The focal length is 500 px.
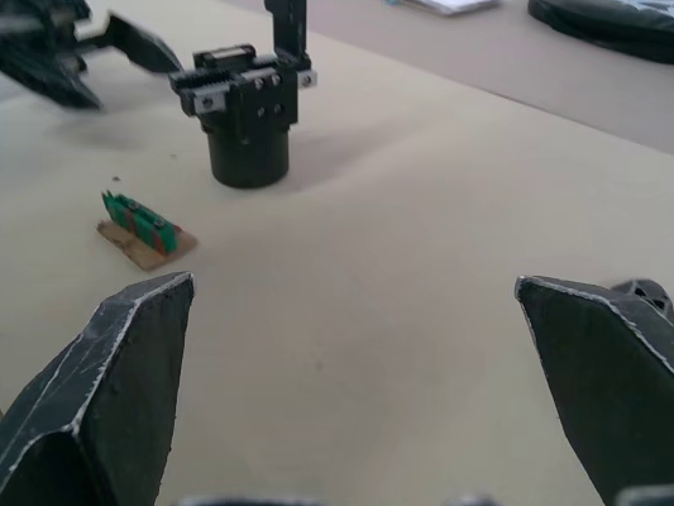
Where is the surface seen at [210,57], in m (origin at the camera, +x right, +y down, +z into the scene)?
(-0.065, -0.101, 0.252)

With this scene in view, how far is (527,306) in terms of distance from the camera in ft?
0.336

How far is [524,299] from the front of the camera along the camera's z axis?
0.341 feet

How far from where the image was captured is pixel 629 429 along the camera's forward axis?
0.072m

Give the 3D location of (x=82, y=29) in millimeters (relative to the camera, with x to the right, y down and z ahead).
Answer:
(-253, -222, 481)

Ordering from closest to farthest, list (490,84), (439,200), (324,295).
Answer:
(324,295) → (439,200) → (490,84)

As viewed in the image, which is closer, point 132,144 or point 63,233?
point 63,233

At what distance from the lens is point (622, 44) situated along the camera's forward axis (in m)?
0.501

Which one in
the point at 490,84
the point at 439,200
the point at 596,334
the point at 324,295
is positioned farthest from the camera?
the point at 490,84

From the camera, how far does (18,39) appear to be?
0.317 metres

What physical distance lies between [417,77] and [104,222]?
28.8cm

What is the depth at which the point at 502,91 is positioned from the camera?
15.94 inches

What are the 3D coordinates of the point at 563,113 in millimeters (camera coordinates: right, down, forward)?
(172, -106, 376)

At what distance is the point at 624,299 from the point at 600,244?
7.50 inches

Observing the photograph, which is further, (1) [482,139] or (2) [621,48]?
(2) [621,48]

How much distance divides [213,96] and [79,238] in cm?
9.5

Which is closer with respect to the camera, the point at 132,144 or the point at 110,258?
the point at 110,258

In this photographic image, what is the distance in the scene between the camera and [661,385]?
2.58 inches

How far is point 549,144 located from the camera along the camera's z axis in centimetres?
33.3

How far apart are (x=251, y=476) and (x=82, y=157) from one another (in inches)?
9.05

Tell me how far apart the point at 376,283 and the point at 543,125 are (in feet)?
0.706

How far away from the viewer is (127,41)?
1.195ft
